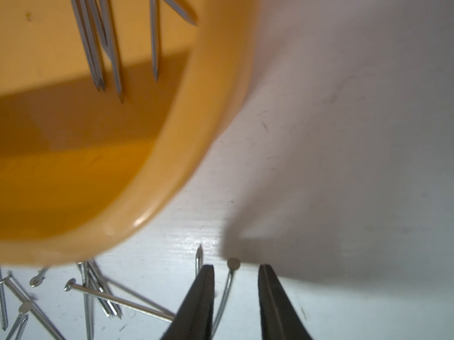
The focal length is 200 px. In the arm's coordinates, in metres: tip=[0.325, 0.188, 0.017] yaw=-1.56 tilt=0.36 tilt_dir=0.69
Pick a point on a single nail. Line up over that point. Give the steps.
Single nail: pixel (232, 264)
Spot straight below the gripper: (239, 263)
Offset right in the image ≈ -0.003 m
Offset up in the image ≈ -0.001 m
Image right, in the arm's axes = (cos(yaw), sin(yaw)) = (cos(-1.56), sin(-1.56)) = (0.011, -1.000)
Image up, in the arm's axes = (-sin(yaw), cos(yaw)) = (1.000, 0.011)
Move = offset right × image right + offset up × image up = -0.003 × (0.011, -1.000) + (-0.001) × (1.000, 0.011) = (-0.001, 0.003) m
New position = tip + move = (0.325, 0.188) + (-0.001, 0.003) = (0.324, 0.191) m
Distance to move = √((-0.001)² + 0.003²) = 0.003 m
Lined up already (within 0.02 m)? 0.003 < 0.02, so yes
